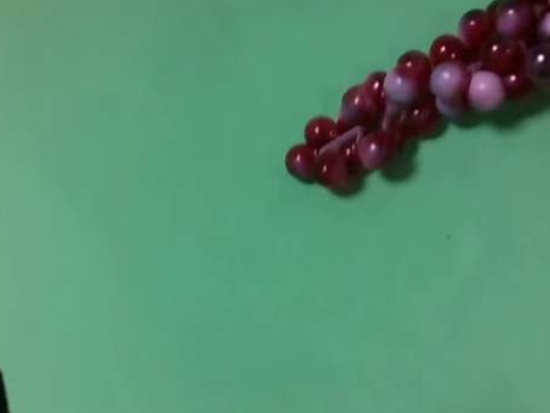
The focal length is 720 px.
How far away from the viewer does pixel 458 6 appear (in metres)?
0.407

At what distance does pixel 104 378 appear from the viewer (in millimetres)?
349

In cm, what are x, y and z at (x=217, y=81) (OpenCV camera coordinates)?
(-3.2, -6.9, 40.5)

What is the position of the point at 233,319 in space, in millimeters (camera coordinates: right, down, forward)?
(-20, 55, 353)

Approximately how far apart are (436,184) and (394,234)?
34 millimetres

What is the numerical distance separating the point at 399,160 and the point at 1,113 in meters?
0.222

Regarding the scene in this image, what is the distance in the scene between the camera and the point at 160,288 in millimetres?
363

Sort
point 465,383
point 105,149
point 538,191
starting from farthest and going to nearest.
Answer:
1. point 105,149
2. point 538,191
3. point 465,383

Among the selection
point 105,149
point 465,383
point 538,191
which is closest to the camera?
point 465,383

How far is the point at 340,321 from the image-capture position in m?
0.347

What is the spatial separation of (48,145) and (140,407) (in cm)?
15.4

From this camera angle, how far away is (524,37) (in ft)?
1.155

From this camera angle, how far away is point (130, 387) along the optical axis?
346 mm

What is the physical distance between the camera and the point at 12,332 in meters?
0.363

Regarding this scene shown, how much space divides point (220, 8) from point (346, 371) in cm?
21.9

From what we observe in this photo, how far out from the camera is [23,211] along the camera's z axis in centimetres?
38.7

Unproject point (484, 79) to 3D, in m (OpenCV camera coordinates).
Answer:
(0.099, -0.059, 0.343)

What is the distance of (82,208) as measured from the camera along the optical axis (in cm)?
38.4

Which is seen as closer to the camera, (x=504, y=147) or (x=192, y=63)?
(x=504, y=147)

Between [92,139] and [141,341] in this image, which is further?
[92,139]

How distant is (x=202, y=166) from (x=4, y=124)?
11.7cm

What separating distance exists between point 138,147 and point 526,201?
20.3 cm

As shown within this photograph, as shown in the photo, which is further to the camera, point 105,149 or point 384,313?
point 105,149
